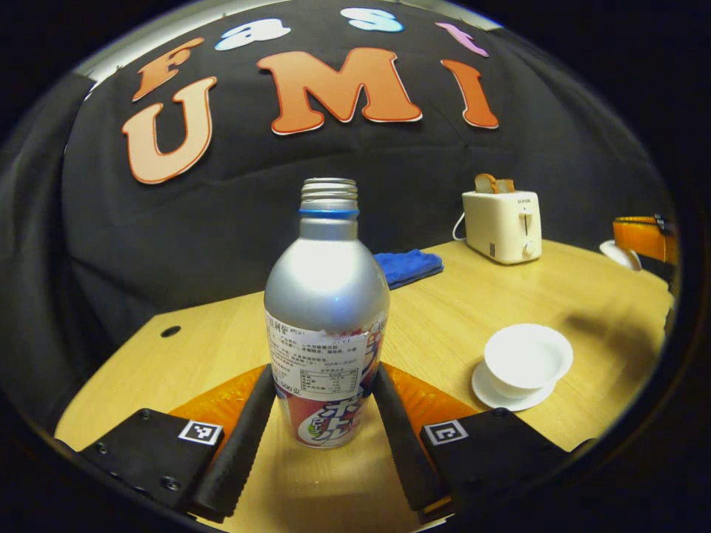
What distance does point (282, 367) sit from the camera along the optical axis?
101mm

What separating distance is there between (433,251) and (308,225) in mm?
549

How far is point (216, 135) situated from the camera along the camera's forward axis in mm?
368

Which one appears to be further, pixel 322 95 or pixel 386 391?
pixel 322 95

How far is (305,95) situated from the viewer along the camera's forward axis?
387 mm

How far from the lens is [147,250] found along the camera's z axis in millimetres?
405

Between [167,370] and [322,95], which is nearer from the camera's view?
[167,370]

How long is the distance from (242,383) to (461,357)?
22.8 centimetres

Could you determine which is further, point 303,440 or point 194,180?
point 194,180

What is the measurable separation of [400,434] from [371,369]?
4.2 centimetres

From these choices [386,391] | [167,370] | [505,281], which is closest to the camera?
[386,391]

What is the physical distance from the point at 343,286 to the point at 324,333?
0.88 inches

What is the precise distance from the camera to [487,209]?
1.517 feet

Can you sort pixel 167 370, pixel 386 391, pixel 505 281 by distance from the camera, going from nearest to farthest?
1. pixel 386 391
2. pixel 167 370
3. pixel 505 281

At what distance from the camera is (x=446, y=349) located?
0.834ft

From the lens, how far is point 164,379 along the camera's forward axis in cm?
22.8

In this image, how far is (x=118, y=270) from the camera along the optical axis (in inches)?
15.21

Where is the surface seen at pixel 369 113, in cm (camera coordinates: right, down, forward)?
(5.1, -39.9, 44.2)

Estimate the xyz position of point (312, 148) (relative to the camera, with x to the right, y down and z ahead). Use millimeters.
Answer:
(-80, -285, 440)

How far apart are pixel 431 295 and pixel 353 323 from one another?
1.086 feet

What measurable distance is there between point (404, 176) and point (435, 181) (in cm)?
10.3

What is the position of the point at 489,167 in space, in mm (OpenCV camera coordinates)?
(395, -315, 546)

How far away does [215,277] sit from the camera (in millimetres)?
485
